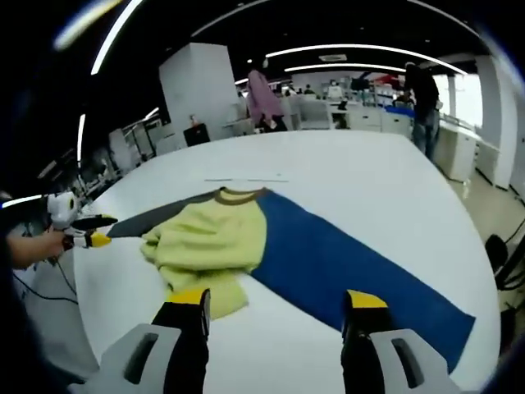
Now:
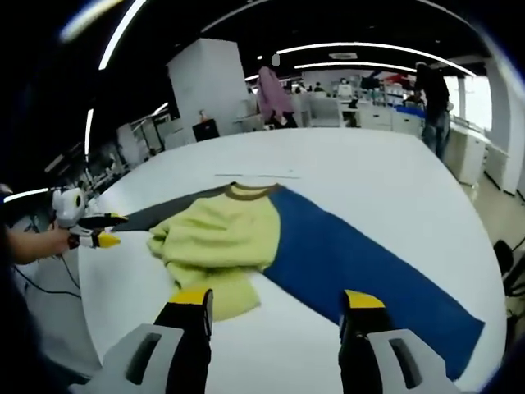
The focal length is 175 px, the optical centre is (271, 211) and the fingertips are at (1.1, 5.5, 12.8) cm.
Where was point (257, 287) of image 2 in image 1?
[245, 288]
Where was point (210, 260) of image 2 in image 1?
[200, 263]
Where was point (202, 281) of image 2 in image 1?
[193, 283]
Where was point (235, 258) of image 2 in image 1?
[224, 261]
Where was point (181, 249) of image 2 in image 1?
[173, 253]
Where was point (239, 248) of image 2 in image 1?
[228, 251]
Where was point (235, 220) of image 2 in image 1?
[224, 224]
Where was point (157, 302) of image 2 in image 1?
[150, 305]
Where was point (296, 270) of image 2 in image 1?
[283, 271]
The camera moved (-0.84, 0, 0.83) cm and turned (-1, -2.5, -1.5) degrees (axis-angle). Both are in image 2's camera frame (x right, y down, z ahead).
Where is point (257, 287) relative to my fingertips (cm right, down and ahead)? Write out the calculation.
In image 1: (245, 288)
Lens distortion: small
Corrected for the turn = (245, 288) rotated by (1, 2.5, 1.5) degrees = (251, 283)
Parallax in x = 251 - 257 = -6 px, too small to triangulate
Depth ~ 19.9 cm
Right of the camera ~ -1.7 cm
Down from the camera ~ 9.4 cm
From the fingertips = (right, down, depth) - fingertips = (-1.7, 9.4, 19.9) - (1.1, 5.5, 12.8) = (-2.8, 3.9, 7.1) cm
Is that point where the fingertips would close? no
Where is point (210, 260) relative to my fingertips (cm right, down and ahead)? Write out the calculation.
In image 1: (200, 263)
Lens distortion: small
Corrected for the turn = (200, 263) rotated by (1, 2.5, 1.5) degrees = (208, 257)
Parallax in y = 257 - 260 = -3 px, too small to triangulate
Depth ~ 21.0 cm
Right of the camera ~ -7.9 cm
Down from the camera ~ 6.4 cm
From the fingertips = (right, down, depth) - fingertips = (-7.9, 6.4, 21.0) - (1.1, 5.5, 12.8) = (-9.0, 0.9, 8.2) cm
Is that point where the fingertips would close? no
